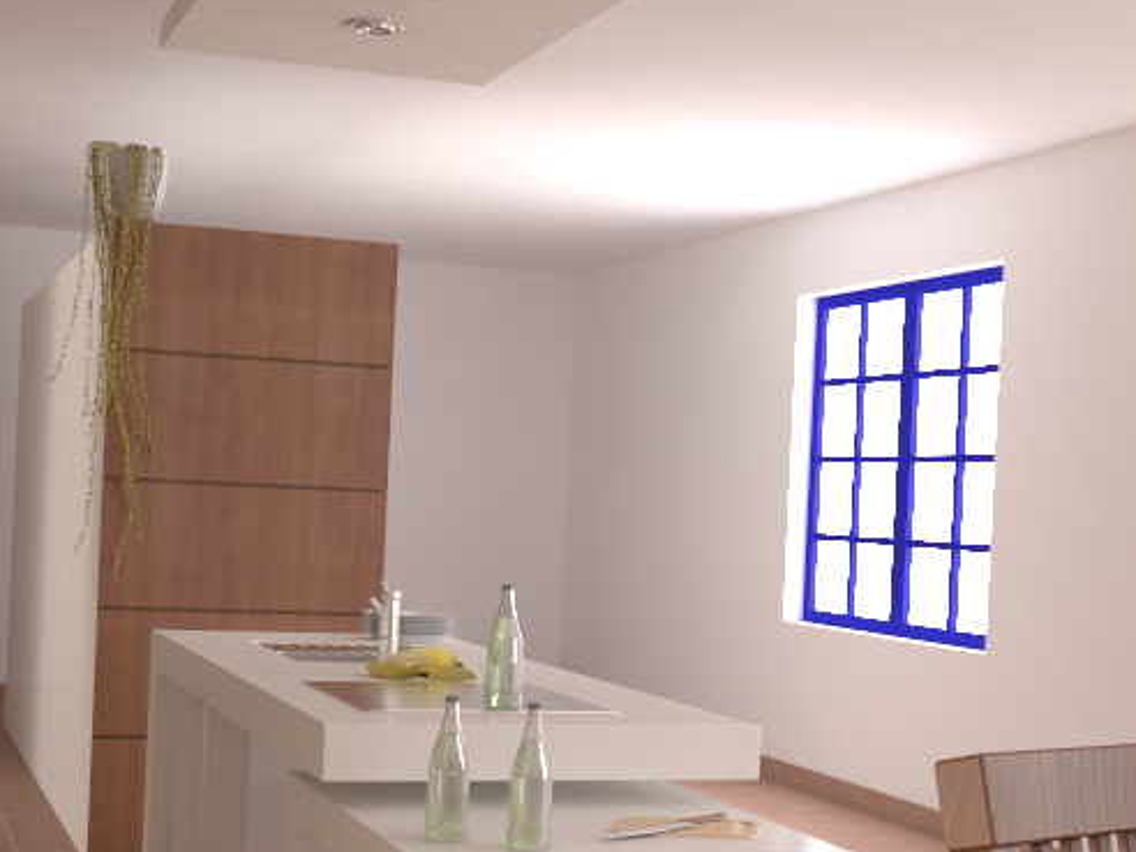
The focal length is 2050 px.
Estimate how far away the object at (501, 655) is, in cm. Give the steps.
Edge pixels: (504, 584), (503, 710)
Real size ≈ 23.8 cm
Size in the image = sqrt((504 - 503)^2 + (710 - 584)^2) = 126 px
Distance from the camera = focal length * real size / size in the image = 2050 * 23.8 / 126 = 387.2 cm
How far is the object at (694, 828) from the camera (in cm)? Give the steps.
Edge pixels: (613, 828), (760, 826)
Real size ≈ 25.1 cm
Size in the image = sqrt((760 - 613)^2 + (828 - 826)^2) = 147 px
Distance from the camera = focal length * real size / size in the image = 2050 * 25.1 / 147 = 350.0 cm
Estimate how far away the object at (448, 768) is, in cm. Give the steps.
Edge pixels: (453, 694), (445, 842)
Real size ≈ 23.8 cm
Size in the image = sqrt((453 - 445)^2 + (842 - 694)^2) = 148 px
Distance from the camera = focal length * real size / size in the image = 2050 * 23.8 / 148 = 329.7 cm
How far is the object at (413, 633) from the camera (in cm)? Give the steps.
Edge pixels: (367, 638), (452, 629)
Real size ≈ 23.3 cm
Size in the image = sqrt((452 - 367)^2 + (638 - 629)^2) = 85 px
Distance from the camera = focal length * real size / size in the image = 2050 * 23.3 / 85 = 561.9 cm
